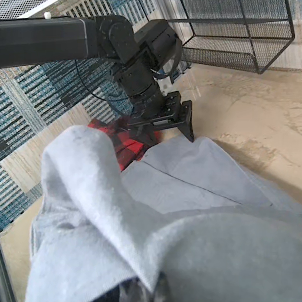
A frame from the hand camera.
1. For the spot at [20, 262] and the spot at [52, 193], how much farther from the camera is the first? No need to be exact.
approximately 48 centimetres
2. How far does the camera sit from the spot at [127, 300]? No need to be exact.
approximately 8 centimetres
3. How much distance separates the camera from the spot at [184, 42]? No need to be exact.
approximately 83 centimetres
4. Work out whether the spot at [104, 46] or the spot at [175, 34] is the more distant one.
the spot at [175, 34]
5. Estimate the real-world distance between the spot at [184, 42] and the spot at [52, 193]. No need to be exact.
approximately 79 centimetres
